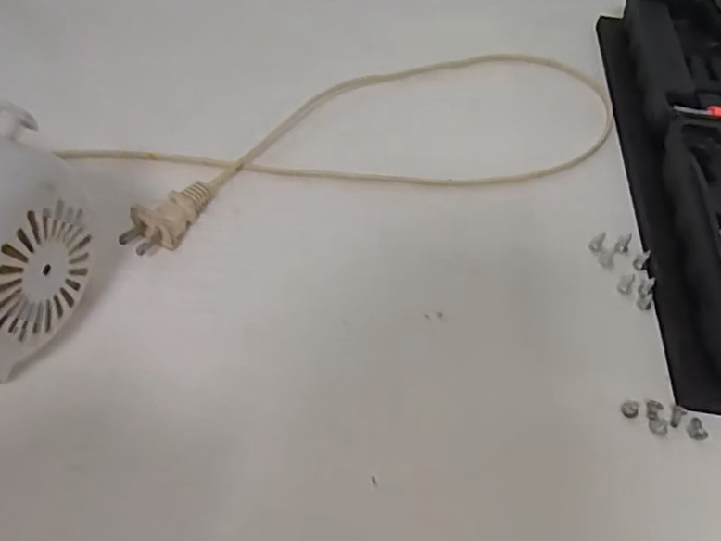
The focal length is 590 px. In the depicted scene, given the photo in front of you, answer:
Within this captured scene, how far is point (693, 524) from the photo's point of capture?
23.7 cm

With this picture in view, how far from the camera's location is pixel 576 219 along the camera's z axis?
13.42 inches

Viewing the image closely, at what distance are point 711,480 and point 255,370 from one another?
0.205m

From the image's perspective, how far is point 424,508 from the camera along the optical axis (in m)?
0.237

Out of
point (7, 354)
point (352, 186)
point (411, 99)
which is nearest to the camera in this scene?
point (7, 354)

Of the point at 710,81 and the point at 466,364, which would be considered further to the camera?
the point at 710,81

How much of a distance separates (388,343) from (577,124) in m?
0.212

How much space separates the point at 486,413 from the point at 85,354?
0.186m

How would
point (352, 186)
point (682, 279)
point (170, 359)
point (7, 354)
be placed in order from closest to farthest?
point (7, 354)
point (170, 359)
point (682, 279)
point (352, 186)

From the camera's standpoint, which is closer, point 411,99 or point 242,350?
point 242,350

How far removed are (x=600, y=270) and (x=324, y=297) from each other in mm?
151

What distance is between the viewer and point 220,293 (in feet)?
0.997

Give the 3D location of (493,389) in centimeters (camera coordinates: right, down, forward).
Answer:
(6.2, 5.5, 27.5)

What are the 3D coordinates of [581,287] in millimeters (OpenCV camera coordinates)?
(117, 9, 314)

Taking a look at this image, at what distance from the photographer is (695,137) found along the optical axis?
13.45 inches

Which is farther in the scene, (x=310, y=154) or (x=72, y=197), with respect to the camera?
(x=310, y=154)

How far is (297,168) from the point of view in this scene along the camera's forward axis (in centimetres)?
35.4

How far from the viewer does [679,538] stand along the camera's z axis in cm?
23.2

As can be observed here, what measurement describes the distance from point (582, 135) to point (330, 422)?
0.256m

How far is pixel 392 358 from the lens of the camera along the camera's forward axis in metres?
0.285

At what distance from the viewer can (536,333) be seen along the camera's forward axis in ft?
0.970

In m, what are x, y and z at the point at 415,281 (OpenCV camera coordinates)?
(0.029, 0.006, 0.312)

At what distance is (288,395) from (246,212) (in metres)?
0.116
